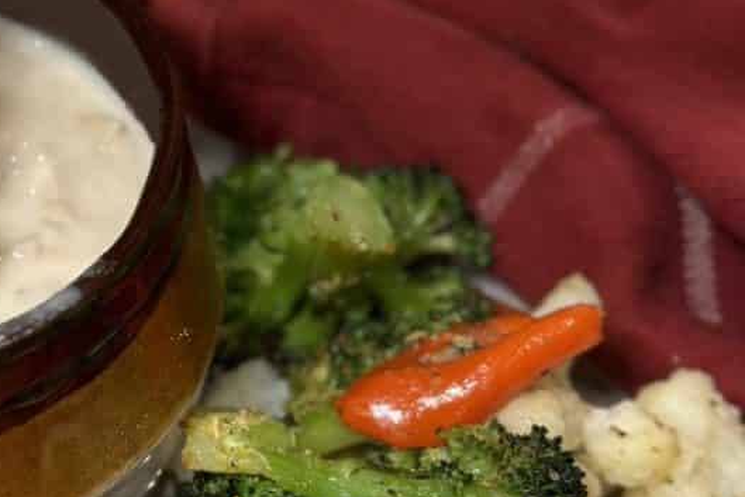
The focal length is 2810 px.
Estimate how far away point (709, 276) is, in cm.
55.6
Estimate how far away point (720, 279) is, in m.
0.556
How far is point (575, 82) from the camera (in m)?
0.596
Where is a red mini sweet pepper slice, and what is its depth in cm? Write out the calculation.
Location: (465, 373)
Opposite edges: (344, 423), (604, 318)
Apparent size = sqrt((604 - 344)^2 + (423 - 318)^2) = 280 px
Actual size ≈ 5.0 cm
Depth = focal length * actual size / apparent size = 2810 * 5.0 / 280 = 50.2 cm
